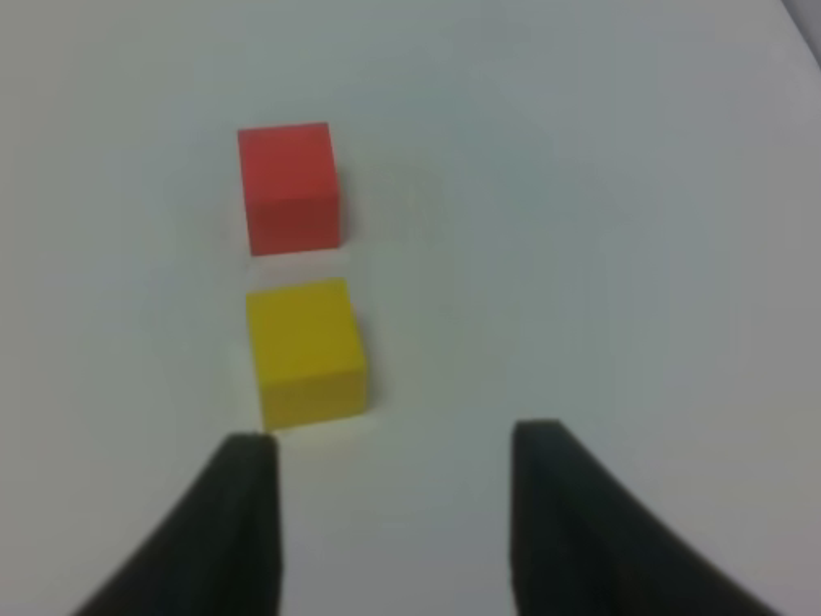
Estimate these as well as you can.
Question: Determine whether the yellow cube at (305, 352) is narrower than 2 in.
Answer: Yes.

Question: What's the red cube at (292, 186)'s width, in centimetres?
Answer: roughly 4.0 cm

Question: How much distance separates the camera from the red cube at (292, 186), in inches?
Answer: That's 16.4 in.

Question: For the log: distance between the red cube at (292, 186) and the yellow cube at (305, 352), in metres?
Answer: Looks like 0.080 m.

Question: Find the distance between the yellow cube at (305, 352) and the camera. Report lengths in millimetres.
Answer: 369 mm.

